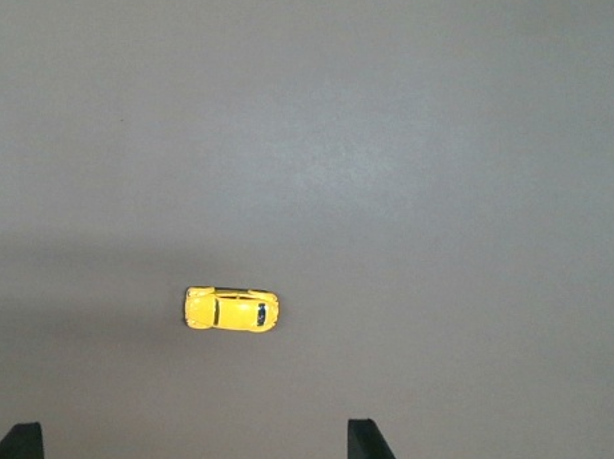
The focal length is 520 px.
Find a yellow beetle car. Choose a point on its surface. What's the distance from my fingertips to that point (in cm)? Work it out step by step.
Where the fingertips would meet: at (198, 427), depth ~ 16.4 cm
Yellow beetle car: at (243, 310), depth ~ 57.5 cm
Forward = object depth - fingertip depth = 57.5 - 16.4 = 41.1 cm
Right of the fingertips ~ 2.3 cm
Down from the fingertips ~ 1.9 cm
Straight-line distance = sqrt(forward**2 + right**2 + down**2) = sqrt(41.1**2 + 2.3**2 + 1.9**2) = 41.2 cm
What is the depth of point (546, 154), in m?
0.58
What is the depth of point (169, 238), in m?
0.60
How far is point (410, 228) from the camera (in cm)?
59.5
